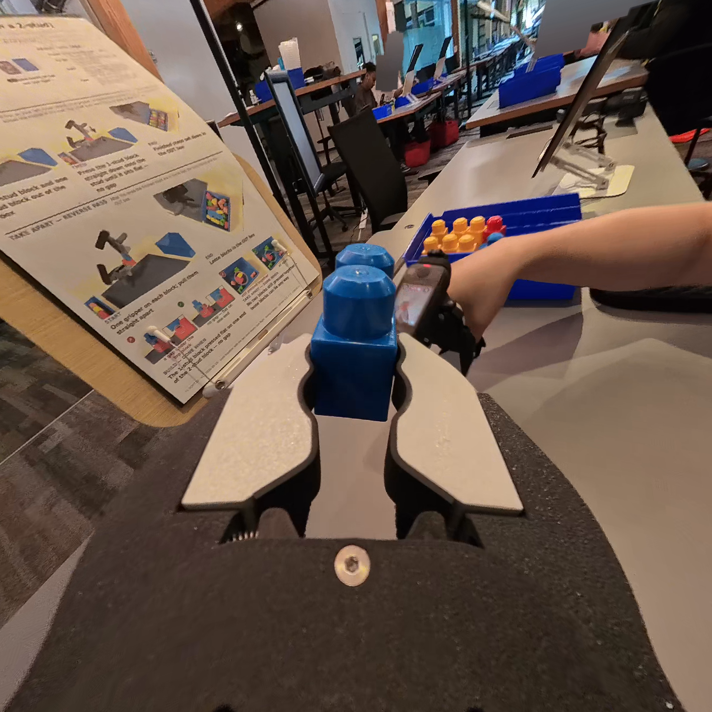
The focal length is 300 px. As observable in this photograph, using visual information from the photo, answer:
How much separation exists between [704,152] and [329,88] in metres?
2.88

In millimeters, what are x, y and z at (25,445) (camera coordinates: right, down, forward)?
(-2141, 577, 1932)

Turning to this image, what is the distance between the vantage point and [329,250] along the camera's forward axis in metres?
1.18

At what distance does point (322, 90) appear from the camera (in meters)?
2.31

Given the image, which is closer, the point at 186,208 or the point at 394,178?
the point at 186,208

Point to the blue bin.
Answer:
[539, 285]

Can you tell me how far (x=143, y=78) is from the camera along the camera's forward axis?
378 millimetres

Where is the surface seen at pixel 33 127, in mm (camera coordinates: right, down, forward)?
(-315, -223, 291)

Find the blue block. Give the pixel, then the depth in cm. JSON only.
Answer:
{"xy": [354, 346], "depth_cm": 10.8}

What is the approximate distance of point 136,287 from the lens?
31.7 centimetres

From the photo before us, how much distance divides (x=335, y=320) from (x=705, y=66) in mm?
2483

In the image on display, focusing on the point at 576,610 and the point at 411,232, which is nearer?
the point at 576,610

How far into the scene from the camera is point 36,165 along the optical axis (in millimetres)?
282

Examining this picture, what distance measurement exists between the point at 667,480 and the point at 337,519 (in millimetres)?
329

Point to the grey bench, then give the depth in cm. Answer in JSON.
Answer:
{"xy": [577, 385], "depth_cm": 38.1}

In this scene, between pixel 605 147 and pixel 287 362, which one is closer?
pixel 287 362

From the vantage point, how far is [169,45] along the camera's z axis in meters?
3.85

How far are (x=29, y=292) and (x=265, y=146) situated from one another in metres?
5.34

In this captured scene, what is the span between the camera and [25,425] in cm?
212.4

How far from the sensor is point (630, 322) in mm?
432
